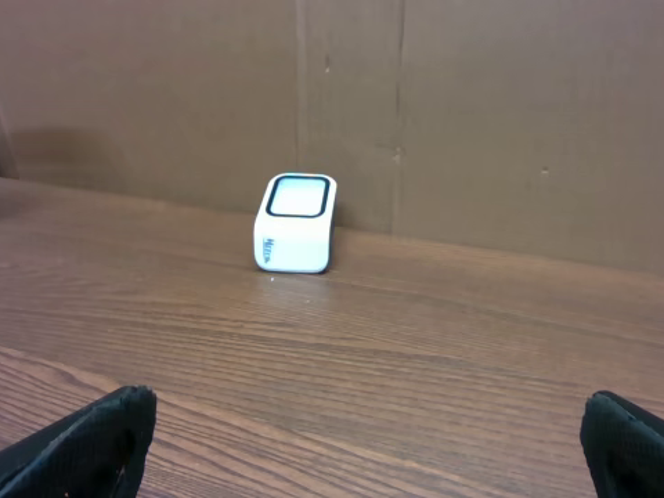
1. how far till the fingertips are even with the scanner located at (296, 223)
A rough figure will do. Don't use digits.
four hundred fifteen millimetres
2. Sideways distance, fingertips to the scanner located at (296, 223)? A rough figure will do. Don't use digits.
left: eighty-eight millimetres
